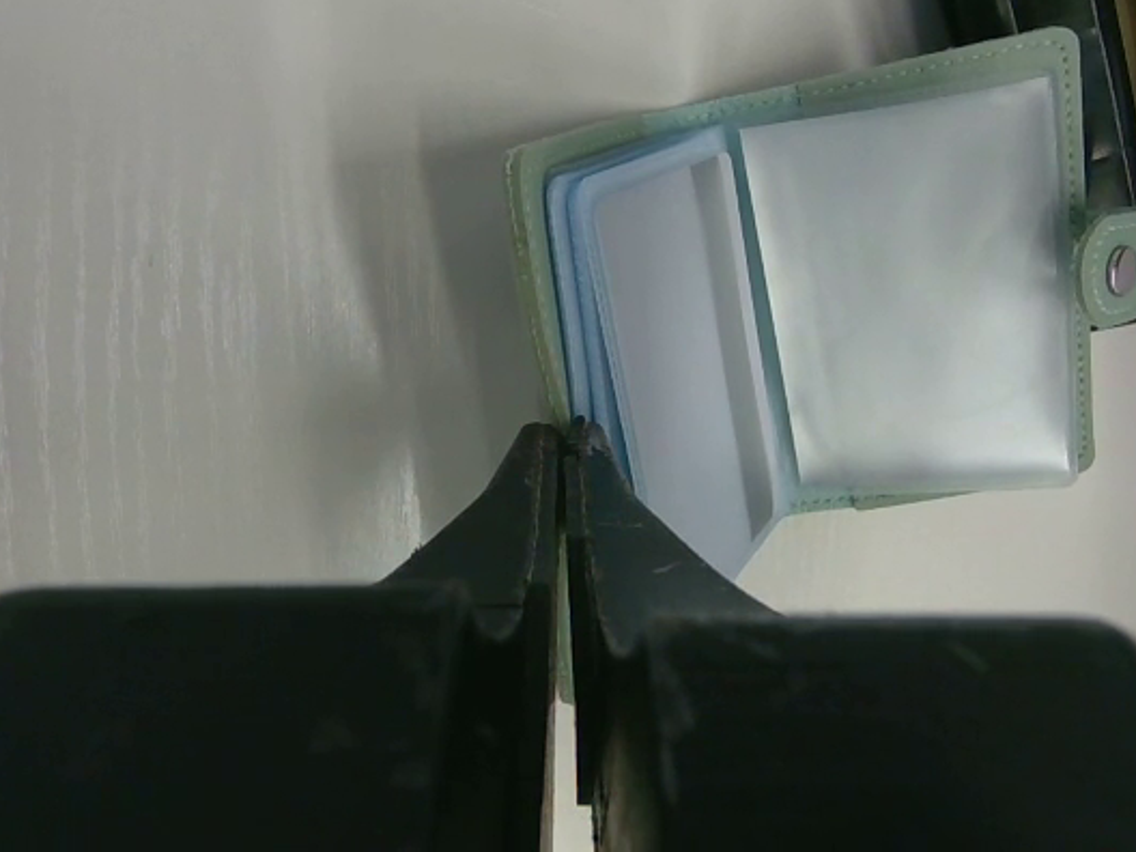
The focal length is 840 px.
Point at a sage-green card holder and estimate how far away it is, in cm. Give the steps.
Location: (814, 293)
Opposite edges: (797, 84), (899, 502)
Size in the image = sqrt((899 - 797)^2 + (502 - 84)^2) = 430 px
Physical size ≈ 9.7 cm
Distance = focal length * physical size / size in the image = 840 * 9.7 / 430 = 18.9 cm
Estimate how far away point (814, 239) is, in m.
0.18
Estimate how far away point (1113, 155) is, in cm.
20.9
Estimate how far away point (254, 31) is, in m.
0.14
